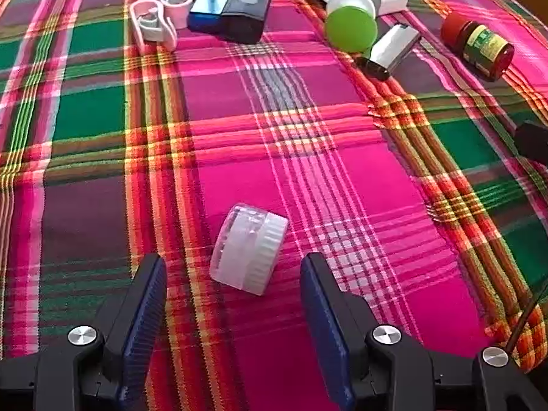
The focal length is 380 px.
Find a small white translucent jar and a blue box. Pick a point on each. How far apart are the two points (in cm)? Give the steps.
Small white translucent jar: pixel (249, 247), depth ≈ 11.0 cm
Blue box: pixel (207, 8), depth ≈ 22.1 cm
Difference across the image ≈ 12.4 cm
Depth difference = 22.1 − 11.0 = 11.1 cm
Total distance = √(difference across the image² + depth difference²) = √(12.4² + 11.1²) = 16.6 cm
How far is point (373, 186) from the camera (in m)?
0.15
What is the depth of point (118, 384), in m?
0.07
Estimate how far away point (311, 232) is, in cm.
14.0
